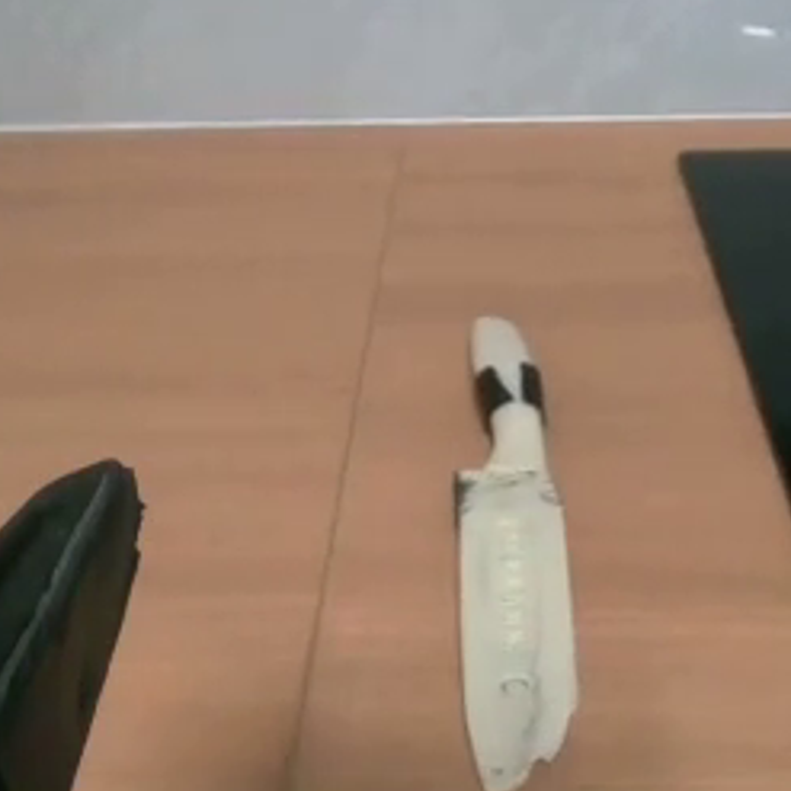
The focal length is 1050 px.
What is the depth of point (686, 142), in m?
0.728
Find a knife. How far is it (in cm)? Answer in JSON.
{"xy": [517, 635], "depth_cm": 37.6}
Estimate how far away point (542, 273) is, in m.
0.589
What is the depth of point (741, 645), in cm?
38.6
